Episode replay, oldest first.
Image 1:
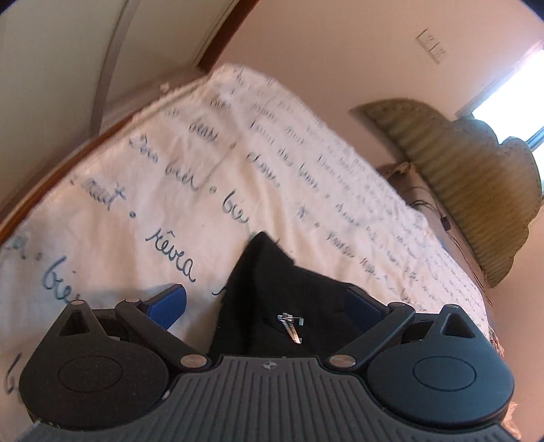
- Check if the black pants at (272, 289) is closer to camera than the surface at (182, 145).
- Yes
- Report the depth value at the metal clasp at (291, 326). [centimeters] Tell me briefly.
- Around 18.2 centimetres.
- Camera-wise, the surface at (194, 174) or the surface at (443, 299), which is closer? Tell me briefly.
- The surface at (194, 174) is closest.
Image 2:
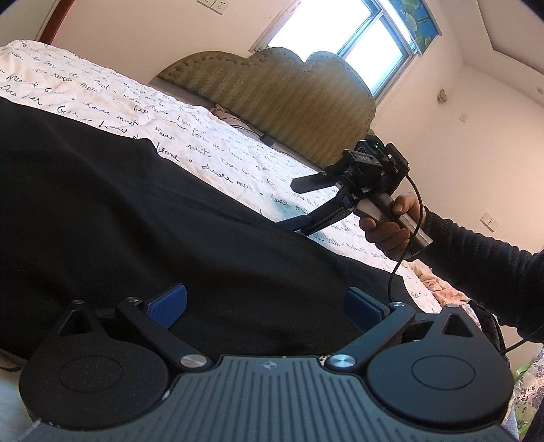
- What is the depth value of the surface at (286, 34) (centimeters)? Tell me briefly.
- It's about 129.2 centimetres away.
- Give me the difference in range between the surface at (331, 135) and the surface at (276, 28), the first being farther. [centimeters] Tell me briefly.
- About 64.0 centimetres.
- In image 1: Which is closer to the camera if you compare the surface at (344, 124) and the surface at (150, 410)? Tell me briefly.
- The surface at (150, 410) is closer.
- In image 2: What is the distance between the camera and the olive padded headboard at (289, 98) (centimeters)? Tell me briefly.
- It's roughly 151.4 centimetres from the lens.
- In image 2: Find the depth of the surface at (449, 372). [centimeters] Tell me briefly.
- About 4.6 centimetres from the camera.
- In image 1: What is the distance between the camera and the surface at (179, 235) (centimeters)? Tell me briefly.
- I'd estimate 16.6 centimetres.
